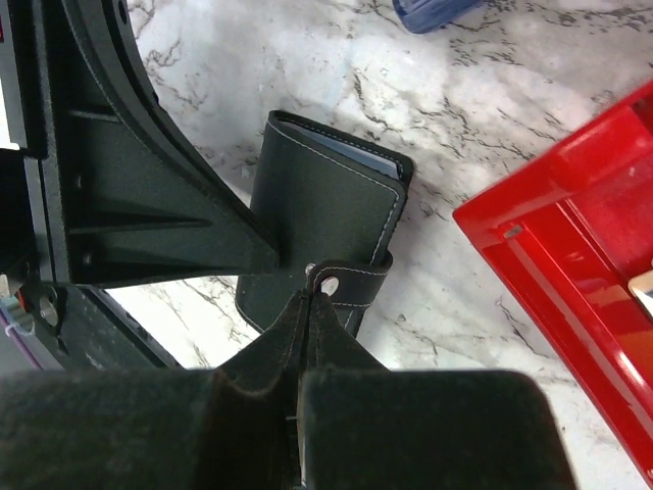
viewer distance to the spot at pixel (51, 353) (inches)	17
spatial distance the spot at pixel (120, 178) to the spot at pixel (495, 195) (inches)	5
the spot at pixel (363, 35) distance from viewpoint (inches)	6
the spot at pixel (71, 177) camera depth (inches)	5
